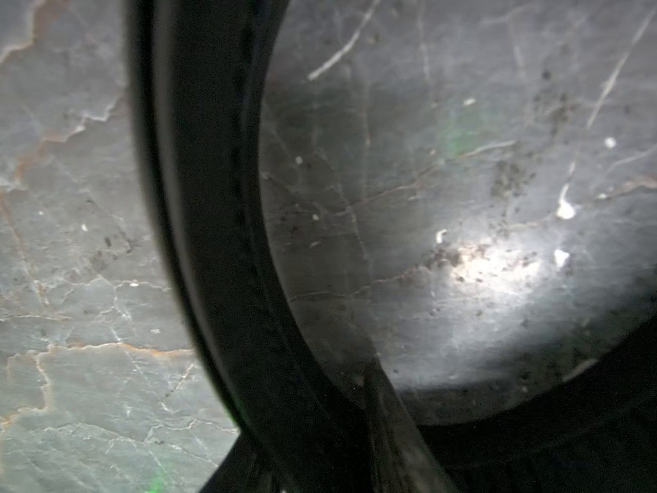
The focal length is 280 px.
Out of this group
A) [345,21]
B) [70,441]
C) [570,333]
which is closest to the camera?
[345,21]

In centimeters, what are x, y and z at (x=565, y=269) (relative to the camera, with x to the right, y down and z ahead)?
(5.8, 0.5, 6.8)

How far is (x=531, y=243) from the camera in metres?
0.07

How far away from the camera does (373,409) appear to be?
0.09 metres

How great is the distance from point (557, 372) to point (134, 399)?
0.505 feet

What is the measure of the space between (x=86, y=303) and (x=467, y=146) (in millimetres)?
129

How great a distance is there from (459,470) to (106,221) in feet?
0.42

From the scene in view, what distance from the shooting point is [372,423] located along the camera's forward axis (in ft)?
0.27

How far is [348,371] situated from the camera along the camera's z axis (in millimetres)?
92

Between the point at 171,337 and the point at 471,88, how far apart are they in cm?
11.2

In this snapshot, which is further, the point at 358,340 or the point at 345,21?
the point at 358,340

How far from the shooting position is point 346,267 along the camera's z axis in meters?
0.08

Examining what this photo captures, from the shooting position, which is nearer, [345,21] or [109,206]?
[345,21]

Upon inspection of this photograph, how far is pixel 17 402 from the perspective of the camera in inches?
5.23

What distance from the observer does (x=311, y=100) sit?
0.201 feet

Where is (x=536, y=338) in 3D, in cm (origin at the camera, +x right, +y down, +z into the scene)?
(5.7, 2.4, 7.7)

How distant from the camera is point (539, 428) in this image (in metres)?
0.08

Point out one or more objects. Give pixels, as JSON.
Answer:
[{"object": "belt", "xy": [216, 214]}]
